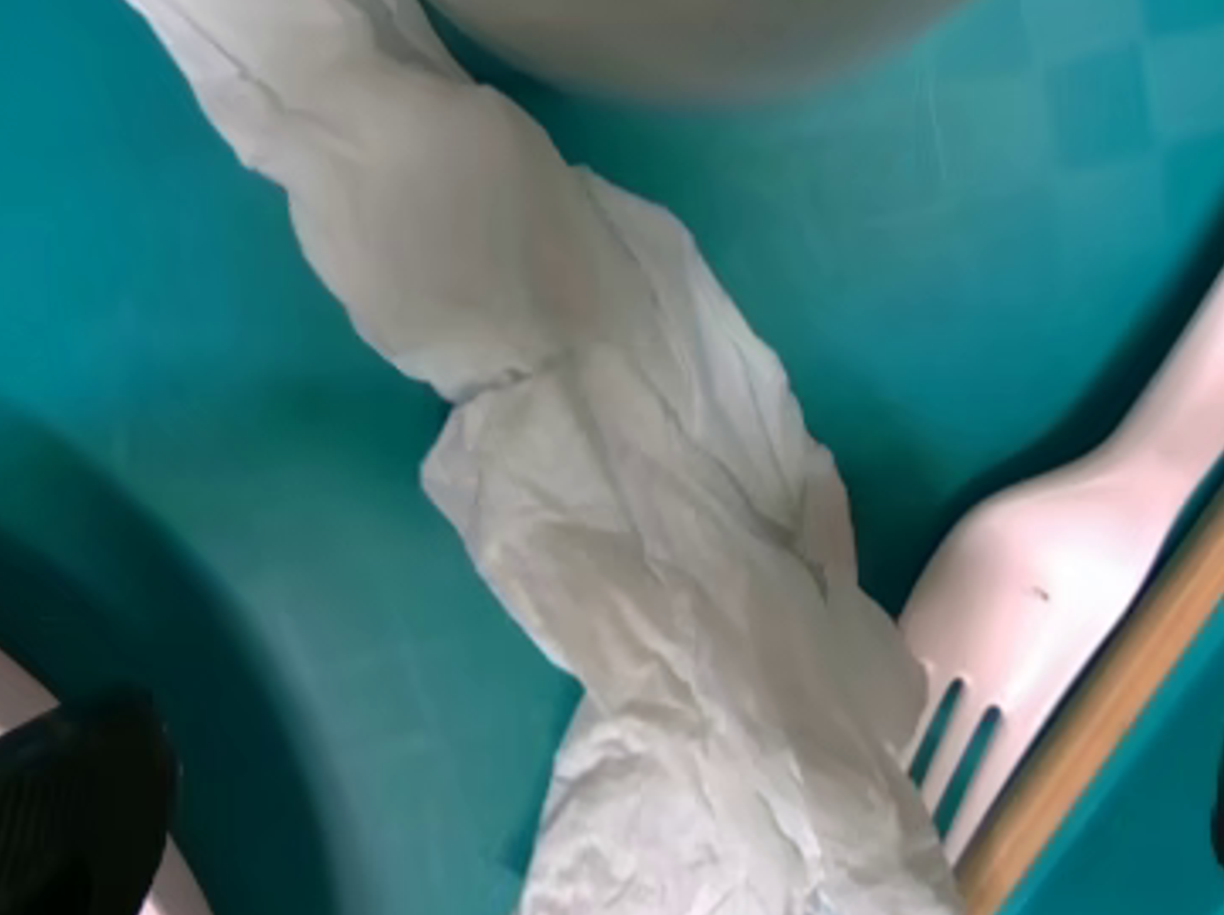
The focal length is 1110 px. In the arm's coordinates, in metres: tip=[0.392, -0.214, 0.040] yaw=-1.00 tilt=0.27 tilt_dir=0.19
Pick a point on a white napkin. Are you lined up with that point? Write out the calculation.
White napkin: at (632, 479)
Where the gripper would land: (675, 671)
Error right in the image ≈ -0.004 m
Error up in the image ≈ 0.018 m
Image right, in the arm's axes = (cos(yaw), sin(yaw)) = (cos(-1.00), sin(-1.00)) = (0.540, -0.841)
Image up, in the arm's axes = (-sin(yaw), cos(yaw)) = (0.841, 0.540)
Move = error right · image right + error up · image up = -0.004 · (0.540, -0.841) + 0.018 · (0.841, 0.540) = (0.013, 0.013) m
Target = tip + move = (0.392, -0.214) + (0.013, 0.013) = (0.405, -0.201) m
Distance to move = √(0.013² + 0.013²) = 0.018 m
Lined up (within 0.02 m)? 0.018 < 0.02, so yes
